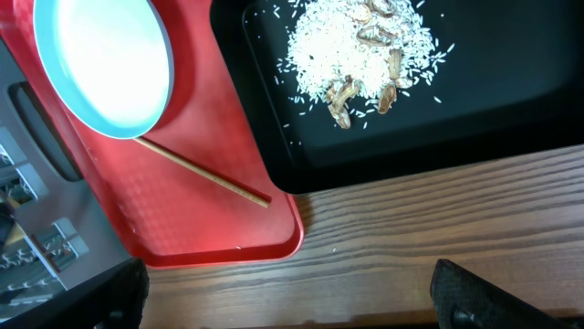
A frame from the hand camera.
quick q: the point at (186, 255) farther from cam than the point at (155, 60)?
Answer: Yep
Give me the range from the camera to the point at (190, 19).
Answer: 29.0cm
What's the distance to the point at (81, 23) from the camera position?
Answer: 32.8cm
What's the distance from my viewpoint to the point at (67, 145)?
Answer: 40.6cm
Depth reading at the point at (108, 137)?
Answer: 38.9cm
